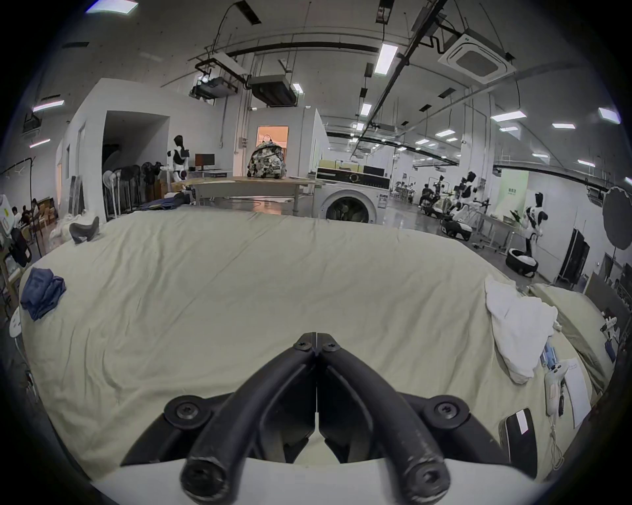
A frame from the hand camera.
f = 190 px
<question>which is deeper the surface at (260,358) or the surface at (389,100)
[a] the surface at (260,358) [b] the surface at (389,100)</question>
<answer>b</answer>
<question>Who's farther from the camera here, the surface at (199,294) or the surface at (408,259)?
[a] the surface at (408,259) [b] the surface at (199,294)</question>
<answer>a</answer>
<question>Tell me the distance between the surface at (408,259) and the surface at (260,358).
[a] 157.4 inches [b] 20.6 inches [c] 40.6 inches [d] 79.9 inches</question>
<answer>b</answer>
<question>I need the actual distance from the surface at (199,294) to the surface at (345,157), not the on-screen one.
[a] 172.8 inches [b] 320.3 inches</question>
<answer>b</answer>
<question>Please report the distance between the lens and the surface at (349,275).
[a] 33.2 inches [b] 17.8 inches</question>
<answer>b</answer>
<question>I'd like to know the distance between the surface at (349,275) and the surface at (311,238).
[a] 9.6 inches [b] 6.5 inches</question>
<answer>a</answer>
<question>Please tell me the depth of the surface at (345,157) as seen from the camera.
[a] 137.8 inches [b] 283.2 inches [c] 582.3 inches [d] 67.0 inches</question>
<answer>b</answer>
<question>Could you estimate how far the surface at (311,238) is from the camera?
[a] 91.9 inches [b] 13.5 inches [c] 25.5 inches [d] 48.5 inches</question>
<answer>c</answer>
